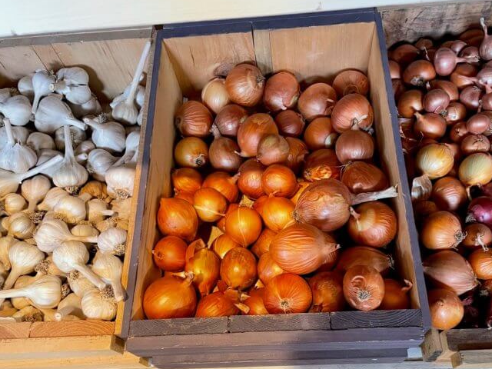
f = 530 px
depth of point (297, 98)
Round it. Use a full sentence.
The image puts point (297, 98) at a depth of 0.96m.
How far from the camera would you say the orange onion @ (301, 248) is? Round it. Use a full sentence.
In this image, the depth of the orange onion @ (301, 248) is roughly 0.72m.
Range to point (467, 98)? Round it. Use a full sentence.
The camera is separated from point (467, 98) by 0.95m.
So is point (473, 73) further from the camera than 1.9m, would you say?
No.
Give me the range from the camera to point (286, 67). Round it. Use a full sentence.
The camera sees point (286, 67) at a depth of 0.99m.
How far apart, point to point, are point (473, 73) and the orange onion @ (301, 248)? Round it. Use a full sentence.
Point (473, 73) and the orange onion @ (301, 248) sit about 0.52m from each other.
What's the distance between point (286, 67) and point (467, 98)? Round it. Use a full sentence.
The estimated distance from point (467, 98) to point (286, 67) is 0.33m.
